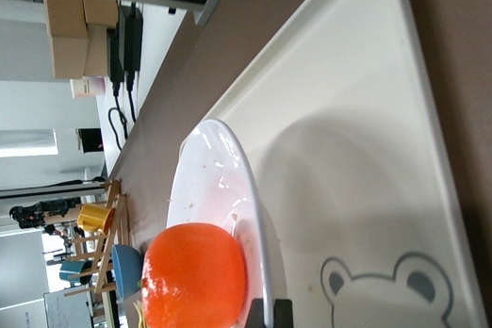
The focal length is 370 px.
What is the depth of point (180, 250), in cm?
20.4
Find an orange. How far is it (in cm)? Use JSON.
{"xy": [193, 272], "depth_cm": 19.9}
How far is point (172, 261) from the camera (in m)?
0.200
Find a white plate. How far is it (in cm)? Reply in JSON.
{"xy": [214, 191], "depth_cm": 24.4}
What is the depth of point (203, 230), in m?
0.219
